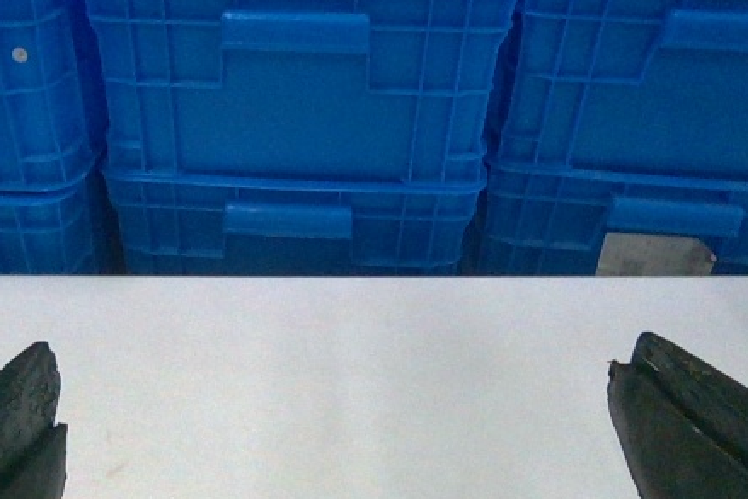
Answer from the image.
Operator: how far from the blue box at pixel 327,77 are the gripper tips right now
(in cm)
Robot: 41.6
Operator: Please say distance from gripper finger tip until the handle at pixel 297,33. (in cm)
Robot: 39.2
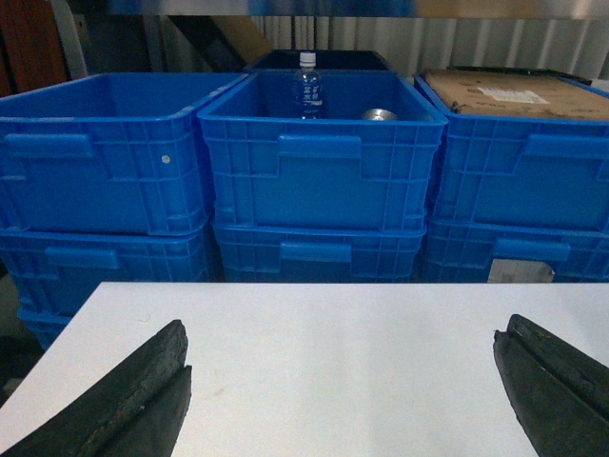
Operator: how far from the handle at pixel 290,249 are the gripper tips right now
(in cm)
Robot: 44.9
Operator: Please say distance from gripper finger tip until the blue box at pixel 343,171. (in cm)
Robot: 41.5
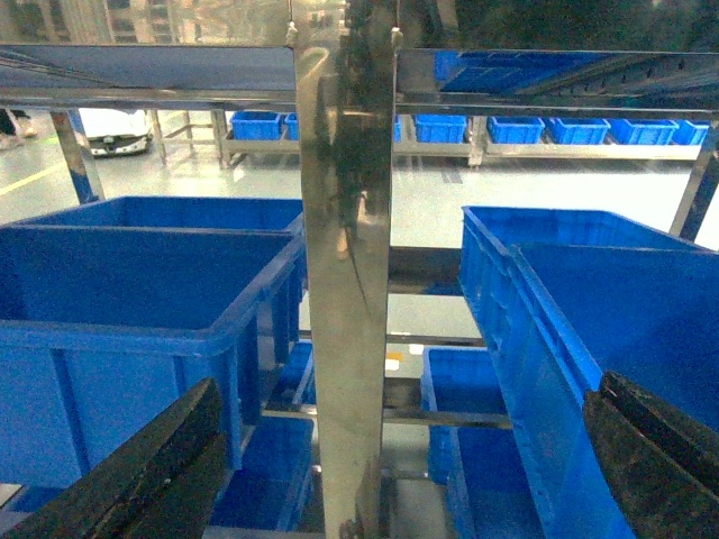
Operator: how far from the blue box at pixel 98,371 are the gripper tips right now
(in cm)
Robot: 34.6
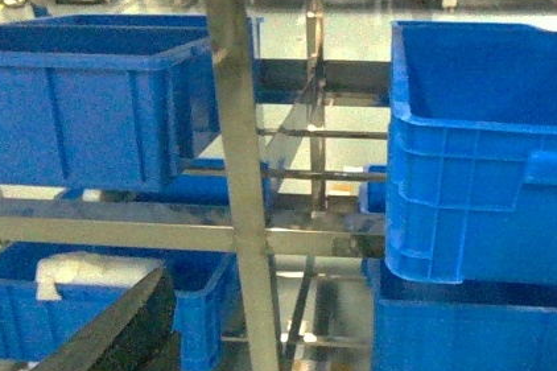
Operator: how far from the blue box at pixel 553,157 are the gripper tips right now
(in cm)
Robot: 35.3
